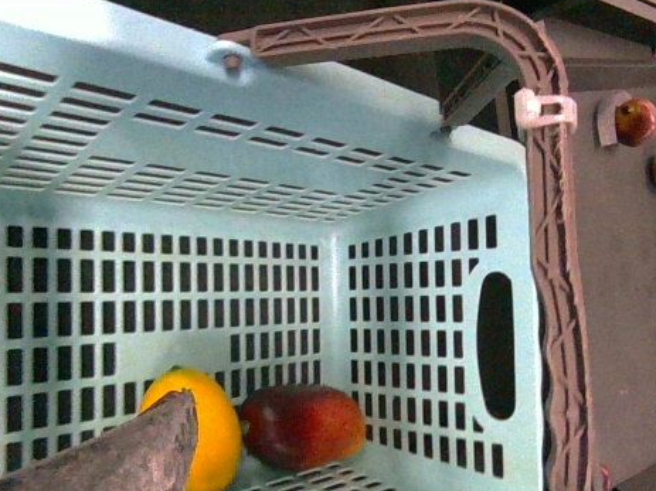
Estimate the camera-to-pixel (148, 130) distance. approx. 27.5 cm
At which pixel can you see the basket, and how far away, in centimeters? (199, 265), 43.1 cm
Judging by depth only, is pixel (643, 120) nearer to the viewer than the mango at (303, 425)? no
